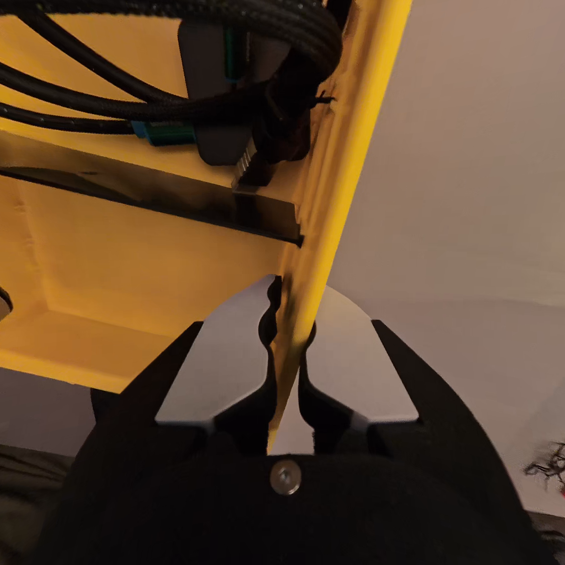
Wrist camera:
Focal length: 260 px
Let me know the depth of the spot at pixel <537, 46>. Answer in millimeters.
~127 mm.
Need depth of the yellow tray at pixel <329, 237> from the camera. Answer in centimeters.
~8.2 cm.
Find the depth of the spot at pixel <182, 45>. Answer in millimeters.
~127 mm.
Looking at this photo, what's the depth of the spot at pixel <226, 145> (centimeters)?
~14.3 cm.
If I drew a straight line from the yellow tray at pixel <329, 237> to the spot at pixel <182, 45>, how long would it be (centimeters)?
~12.2 cm.
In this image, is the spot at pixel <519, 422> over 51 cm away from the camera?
Nope.
